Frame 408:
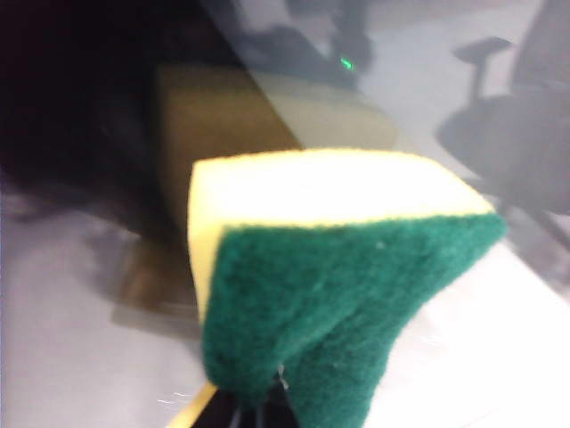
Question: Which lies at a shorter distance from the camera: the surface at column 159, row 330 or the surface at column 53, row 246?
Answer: The surface at column 159, row 330

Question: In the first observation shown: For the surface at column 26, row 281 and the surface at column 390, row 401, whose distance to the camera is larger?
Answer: The surface at column 26, row 281

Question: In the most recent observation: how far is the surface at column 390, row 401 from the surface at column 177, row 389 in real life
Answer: 0.248 m

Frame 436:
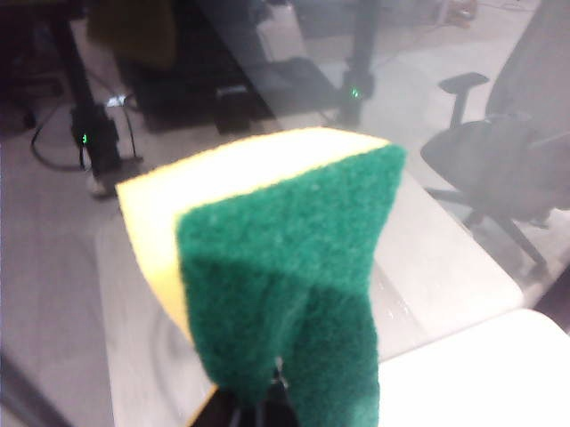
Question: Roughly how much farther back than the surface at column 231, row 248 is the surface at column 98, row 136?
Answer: 0.764 m

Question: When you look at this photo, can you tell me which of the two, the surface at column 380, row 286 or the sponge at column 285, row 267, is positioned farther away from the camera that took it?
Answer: The surface at column 380, row 286

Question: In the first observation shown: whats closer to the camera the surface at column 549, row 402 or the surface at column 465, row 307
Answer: The surface at column 549, row 402

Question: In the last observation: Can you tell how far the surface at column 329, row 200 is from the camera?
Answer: 0.084 m

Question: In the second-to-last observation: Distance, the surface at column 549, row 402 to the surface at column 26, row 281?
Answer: 0.702 m

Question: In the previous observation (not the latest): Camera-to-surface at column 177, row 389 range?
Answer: 0.477 m

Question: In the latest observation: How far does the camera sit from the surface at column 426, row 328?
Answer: 0.691 m

